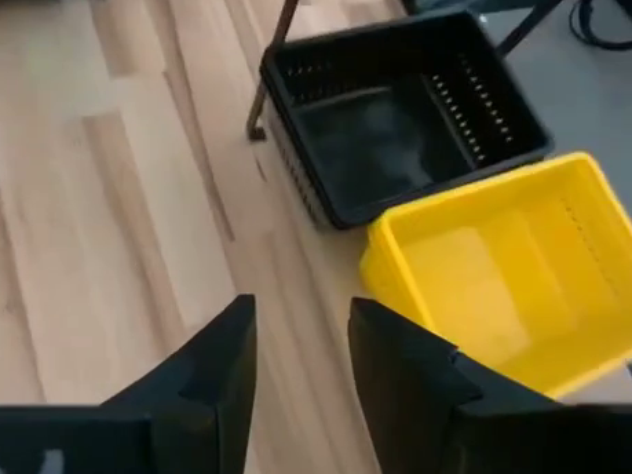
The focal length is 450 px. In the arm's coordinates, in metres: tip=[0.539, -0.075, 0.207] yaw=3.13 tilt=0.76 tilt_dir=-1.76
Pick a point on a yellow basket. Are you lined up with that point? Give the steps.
Yellow basket: pixel (508, 259)
Spot straight below the gripper: (228, 374)
Gap right in the image ≈ 0.214 m
Gap up in the image ≈ 0.087 m
Image right, in the arm's axes = (cos(yaw), sin(yaw)) = (cos(3.13), sin(3.13)) = (-1.000, 0.012)
Image up, in the arm's axes = (-sin(yaw), cos(yaw)) = (-0.012, -1.000)
Move = gap right × image right + gap up × image up = 0.214 × (-1.000, 0.012) + 0.087 × (-0.012, -1.000) = (-0.215, -0.084) m
New position = tip + move = (0.539, -0.075) + (-0.215, -0.084) = (0.324, -0.159) m
Length of the move = √((-0.215)² + (-0.084)²) = 0.231 m
Lined up (within 0.02 m)? 0.231 ≥ 0.02, so no
